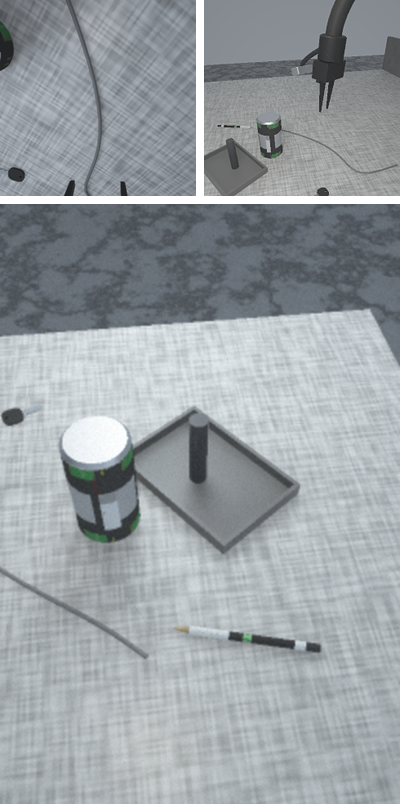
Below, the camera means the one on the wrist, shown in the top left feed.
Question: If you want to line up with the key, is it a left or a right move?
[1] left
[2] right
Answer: [1]

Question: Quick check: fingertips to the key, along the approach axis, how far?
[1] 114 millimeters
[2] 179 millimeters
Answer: [1]

